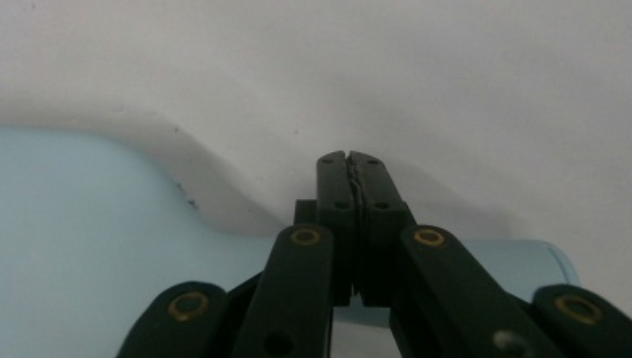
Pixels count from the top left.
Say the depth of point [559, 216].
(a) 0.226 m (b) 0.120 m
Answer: b
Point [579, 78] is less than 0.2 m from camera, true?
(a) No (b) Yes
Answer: b
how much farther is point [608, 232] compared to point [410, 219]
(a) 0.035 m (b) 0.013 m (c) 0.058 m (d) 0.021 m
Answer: a
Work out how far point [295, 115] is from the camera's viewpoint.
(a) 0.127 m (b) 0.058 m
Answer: a
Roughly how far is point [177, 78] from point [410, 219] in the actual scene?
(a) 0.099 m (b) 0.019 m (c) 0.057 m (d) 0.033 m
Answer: a
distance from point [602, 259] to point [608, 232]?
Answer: 0.010 m.
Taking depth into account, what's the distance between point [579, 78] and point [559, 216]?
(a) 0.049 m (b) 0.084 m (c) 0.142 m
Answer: a
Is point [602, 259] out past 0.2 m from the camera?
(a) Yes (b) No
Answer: b
